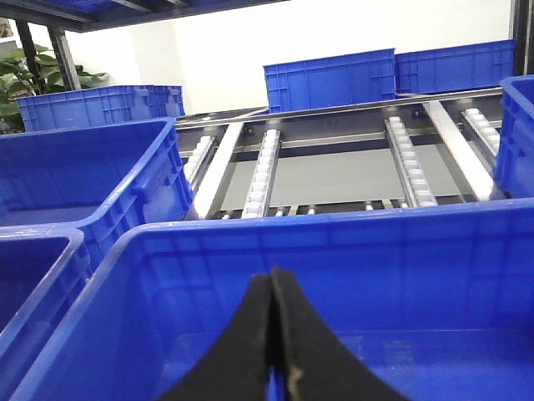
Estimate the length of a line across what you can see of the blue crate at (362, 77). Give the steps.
True size ≈ 42.8 cm
Edges: (267, 89), (394, 73)
Size in the image = √((394 - 267)² + (89 - 73)²) = 128 px
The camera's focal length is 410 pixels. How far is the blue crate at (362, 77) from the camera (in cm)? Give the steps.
Distance from the camera = focal length · true size / size in the image = 410 · 42.8 / 128 = 137.1 cm
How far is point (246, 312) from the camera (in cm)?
9.0
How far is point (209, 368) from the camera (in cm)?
7.0
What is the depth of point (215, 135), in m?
1.089
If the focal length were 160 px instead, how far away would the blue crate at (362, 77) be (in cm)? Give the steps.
Distance from the camera = focal length · true size / size in the image = 160 · 42.8 / 128 = 53.5 cm
